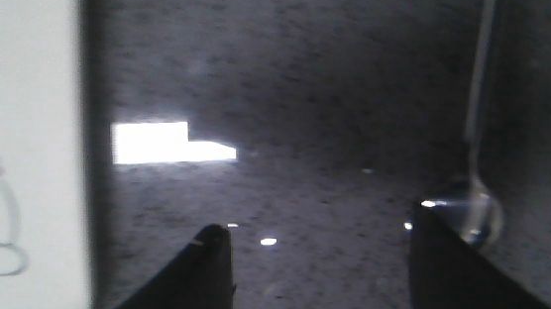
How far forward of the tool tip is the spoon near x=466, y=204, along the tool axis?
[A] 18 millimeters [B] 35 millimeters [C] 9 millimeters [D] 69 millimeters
[D] 69 millimeters
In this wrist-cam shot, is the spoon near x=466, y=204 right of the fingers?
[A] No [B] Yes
[B] Yes
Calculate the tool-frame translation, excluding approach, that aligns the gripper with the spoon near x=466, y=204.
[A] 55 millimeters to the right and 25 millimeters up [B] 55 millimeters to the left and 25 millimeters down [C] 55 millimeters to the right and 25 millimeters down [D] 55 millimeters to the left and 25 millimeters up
[C] 55 millimeters to the right and 25 millimeters down
